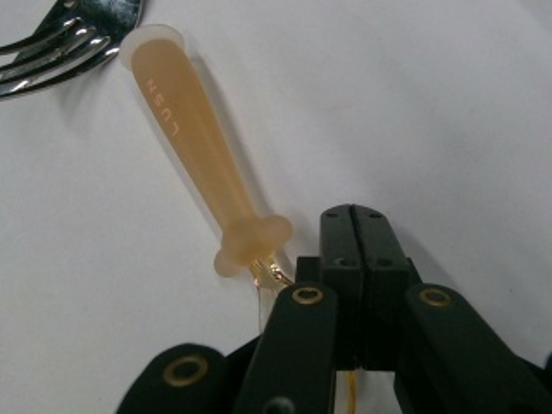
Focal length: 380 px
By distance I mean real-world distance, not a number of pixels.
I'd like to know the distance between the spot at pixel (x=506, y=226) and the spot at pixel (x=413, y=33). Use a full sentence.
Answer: The real-world distance between the spot at pixel (x=506, y=226) and the spot at pixel (x=413, y=33) is approximately 2.8 in.
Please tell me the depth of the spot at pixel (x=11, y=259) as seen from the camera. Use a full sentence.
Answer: The distance from the camera to the spot at pixel (x=11, y=259) is 5.0 in.
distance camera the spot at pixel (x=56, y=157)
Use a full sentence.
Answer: The spot at pixel (x=56, y=157) appears at a camera distance of 5.3 in.
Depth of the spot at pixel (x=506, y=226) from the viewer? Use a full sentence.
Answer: From the viewpoint of this photo, the spot at pixel (x=506, y=226) is 4.1 in away.
